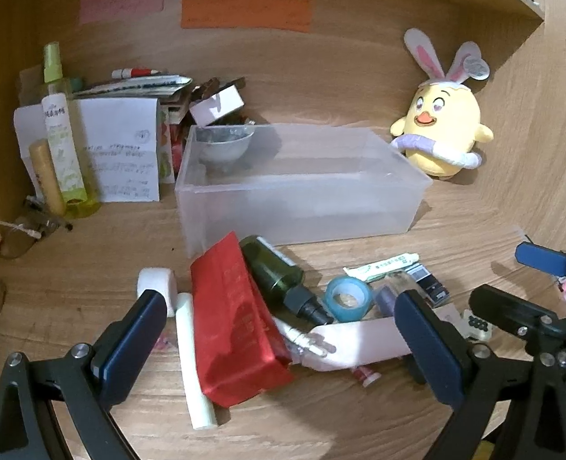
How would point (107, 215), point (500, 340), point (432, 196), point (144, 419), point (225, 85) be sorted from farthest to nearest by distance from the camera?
point (432, 196) > point (225, 85) > point (107, 215) > point (500, 340) > point (144, 419)

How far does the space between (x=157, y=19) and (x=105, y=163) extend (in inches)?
9.45

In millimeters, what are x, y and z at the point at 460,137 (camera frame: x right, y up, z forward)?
(289, 145, 360)

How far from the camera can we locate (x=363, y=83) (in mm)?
435

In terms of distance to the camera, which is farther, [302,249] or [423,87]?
[423,87]

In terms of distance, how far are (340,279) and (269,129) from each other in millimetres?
223

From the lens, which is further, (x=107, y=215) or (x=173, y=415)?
(x=107, y=215)

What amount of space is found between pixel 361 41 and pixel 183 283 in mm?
463

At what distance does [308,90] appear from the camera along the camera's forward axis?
0.427 metres

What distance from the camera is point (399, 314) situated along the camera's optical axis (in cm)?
10.5

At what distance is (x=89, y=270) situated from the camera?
0.225 metres

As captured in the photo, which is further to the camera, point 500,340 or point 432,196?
point 432,196

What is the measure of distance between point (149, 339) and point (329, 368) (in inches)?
4.90

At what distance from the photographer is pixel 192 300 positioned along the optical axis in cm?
20.4

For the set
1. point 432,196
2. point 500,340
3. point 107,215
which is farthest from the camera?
point 432,196

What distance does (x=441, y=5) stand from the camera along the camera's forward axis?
0.334m

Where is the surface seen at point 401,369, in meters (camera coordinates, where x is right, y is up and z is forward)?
(0.090, -0.108, 0.178)

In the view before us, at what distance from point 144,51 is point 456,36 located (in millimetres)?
596

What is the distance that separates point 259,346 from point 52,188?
1.024 feet

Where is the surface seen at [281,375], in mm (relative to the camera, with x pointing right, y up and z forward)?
(-1, -82, 139)

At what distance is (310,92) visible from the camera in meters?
0.430

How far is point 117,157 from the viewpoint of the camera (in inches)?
11.16

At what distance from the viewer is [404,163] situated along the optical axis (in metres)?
0.306
